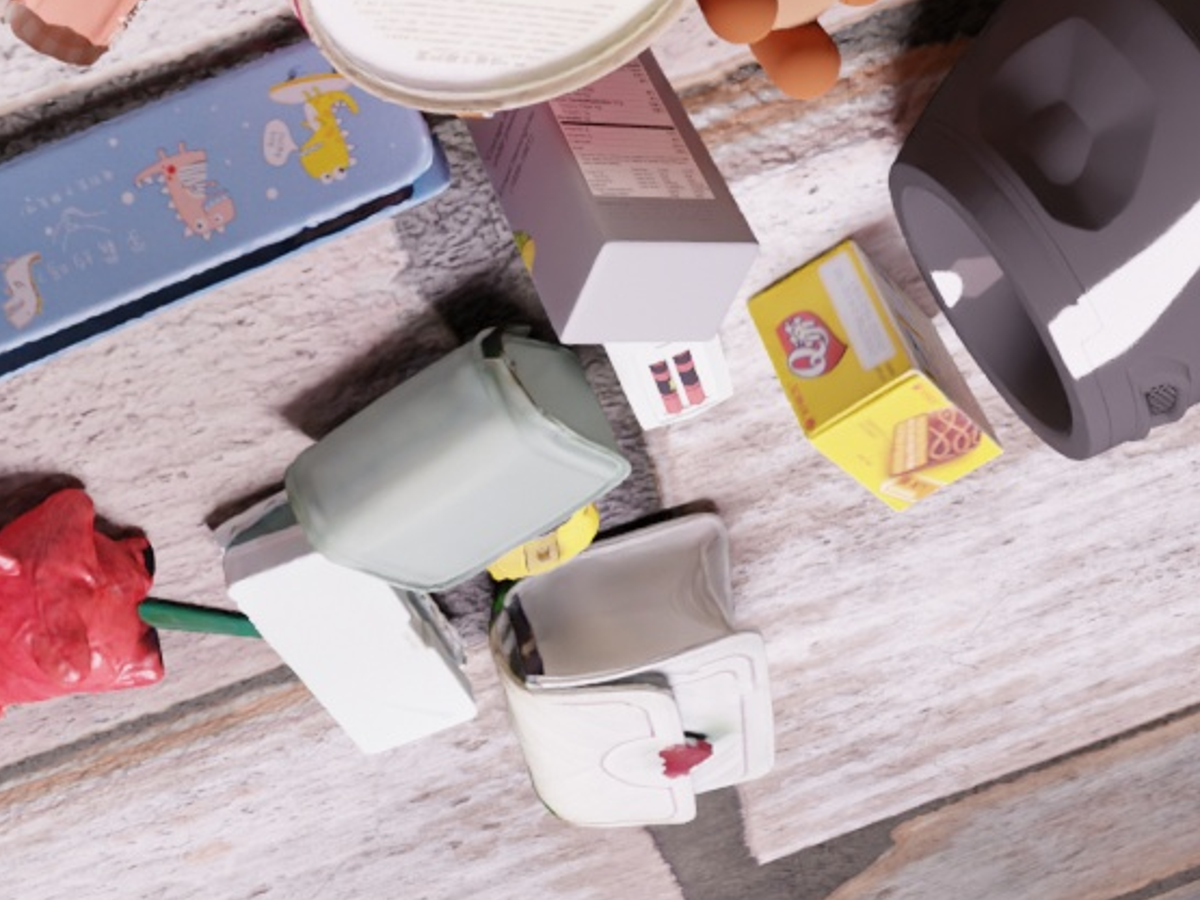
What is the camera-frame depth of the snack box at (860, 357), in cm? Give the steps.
Edge pixels: (802, 265), (934, 493)
True span across the view ≈ 12.3 cm
Apparent span = √((934 − 802)² + (493 − 265)²) = 263 px
Focal length ≈ 1980 px
Distance from the camera = focal length × true span / apparent span = 1980 × 12.3 / 263 = 92.6 cm
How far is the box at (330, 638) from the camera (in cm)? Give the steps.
Edge pixels: (251, 509), (446, 730)
True span across the view ≈ 14.4 cm
Apparent span = √((446 − 251)² + (730 − 509)²) = 295 px
Distance from the camera = focal length × true span / apparent span = 1980 × 14.4 / 295 = 96.7 cm
